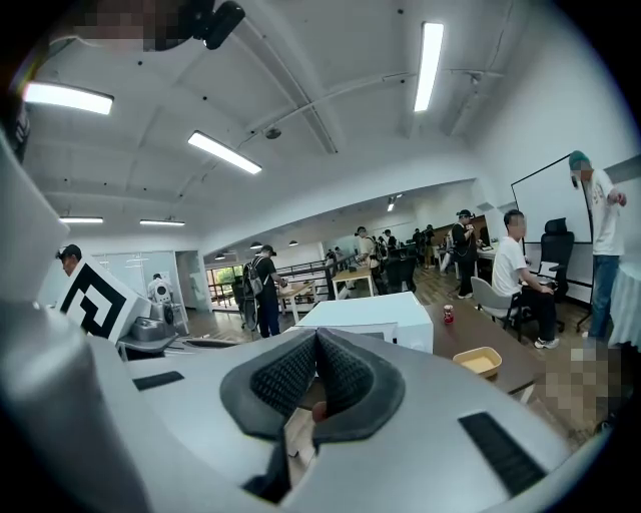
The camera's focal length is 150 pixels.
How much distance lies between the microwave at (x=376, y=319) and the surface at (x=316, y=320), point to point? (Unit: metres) 0.217 m
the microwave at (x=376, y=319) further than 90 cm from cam Nope
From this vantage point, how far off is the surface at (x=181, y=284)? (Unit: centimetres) 506.3 cm
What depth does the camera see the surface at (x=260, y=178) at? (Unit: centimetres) 356.8 cm
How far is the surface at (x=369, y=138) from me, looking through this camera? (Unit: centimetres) 265.1 cm
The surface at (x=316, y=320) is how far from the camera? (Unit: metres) 0.541 m
